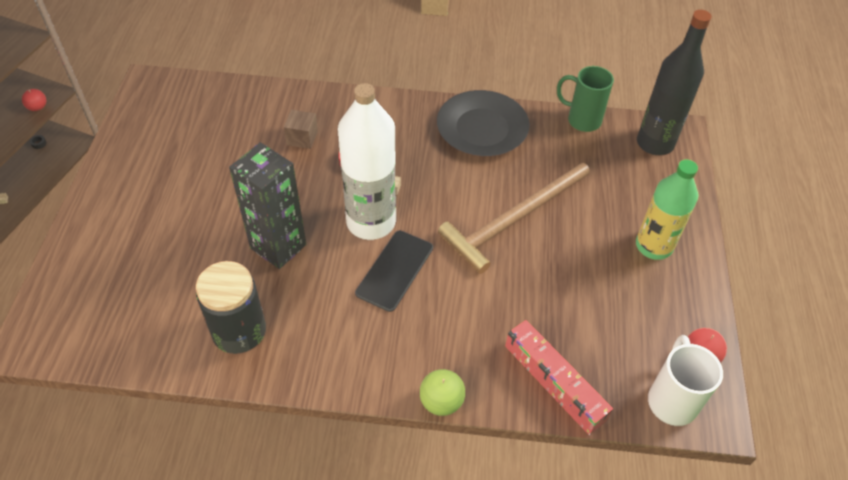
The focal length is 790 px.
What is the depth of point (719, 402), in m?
1.227
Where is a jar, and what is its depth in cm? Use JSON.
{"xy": [231, 307], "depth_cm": 115.3}
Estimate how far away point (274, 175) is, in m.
1.202
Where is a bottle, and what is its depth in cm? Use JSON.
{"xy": [368, 165], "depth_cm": 124.4}
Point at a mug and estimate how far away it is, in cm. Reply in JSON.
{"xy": [587, 98], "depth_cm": 150.3}
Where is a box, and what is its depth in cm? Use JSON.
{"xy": [558, 377], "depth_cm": 119.5}
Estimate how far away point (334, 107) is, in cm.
159.5
